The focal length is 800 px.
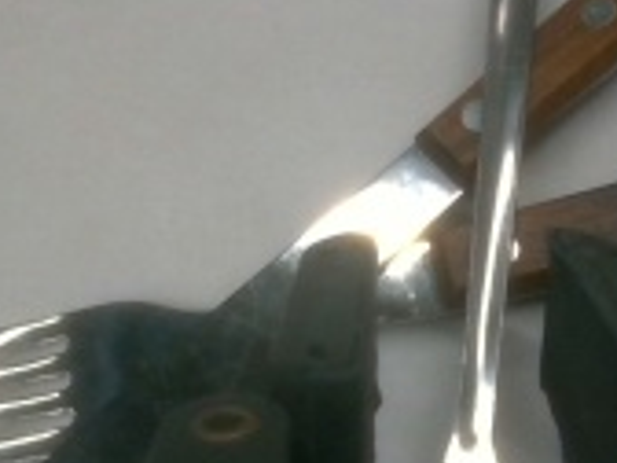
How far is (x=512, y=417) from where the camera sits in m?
0.122

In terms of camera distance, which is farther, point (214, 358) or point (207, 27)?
point (207, 27)

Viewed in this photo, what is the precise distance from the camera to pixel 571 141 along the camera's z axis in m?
0.135

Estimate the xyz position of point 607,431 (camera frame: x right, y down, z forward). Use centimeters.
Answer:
(2.8, 1.9, 7.3)

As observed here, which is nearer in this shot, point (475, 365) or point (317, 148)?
point (475, 365)

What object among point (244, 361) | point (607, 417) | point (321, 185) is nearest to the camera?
point (607, 417)

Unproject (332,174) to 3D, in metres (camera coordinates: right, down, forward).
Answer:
(0.005, -0.010, 0.144)

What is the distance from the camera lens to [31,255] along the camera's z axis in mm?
154

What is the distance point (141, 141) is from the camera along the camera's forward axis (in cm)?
15.7

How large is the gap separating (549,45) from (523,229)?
0.033 metres

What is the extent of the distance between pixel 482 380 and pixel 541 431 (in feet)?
0.038

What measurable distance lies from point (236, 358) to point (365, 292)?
33 millimetres

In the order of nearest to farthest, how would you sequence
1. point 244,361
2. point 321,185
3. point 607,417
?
point 607,417
point 244,361
point 321,185

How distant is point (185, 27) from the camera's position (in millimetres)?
164

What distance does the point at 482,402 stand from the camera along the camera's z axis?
0.115 meters

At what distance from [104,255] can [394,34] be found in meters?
0.068

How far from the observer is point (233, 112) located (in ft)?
0.506

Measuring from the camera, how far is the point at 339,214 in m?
0.135

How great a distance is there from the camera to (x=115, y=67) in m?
0.165

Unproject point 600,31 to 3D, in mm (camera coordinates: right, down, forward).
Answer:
(50, -34, 131)

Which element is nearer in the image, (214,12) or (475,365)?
(475,365)

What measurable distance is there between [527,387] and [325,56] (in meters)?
0.073

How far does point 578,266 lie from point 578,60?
5.8cm
